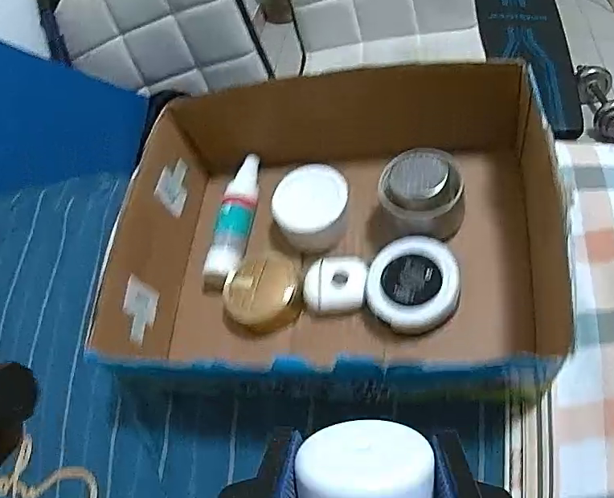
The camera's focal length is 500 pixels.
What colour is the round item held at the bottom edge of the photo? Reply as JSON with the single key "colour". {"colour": "white"}
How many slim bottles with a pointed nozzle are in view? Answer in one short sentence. There is one slim bottle with a pointed nozzle.
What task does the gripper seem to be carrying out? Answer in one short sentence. It seems to be putting small items into, or taking them out of, an open container.
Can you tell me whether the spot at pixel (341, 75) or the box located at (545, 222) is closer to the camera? the box located at (545, 222)
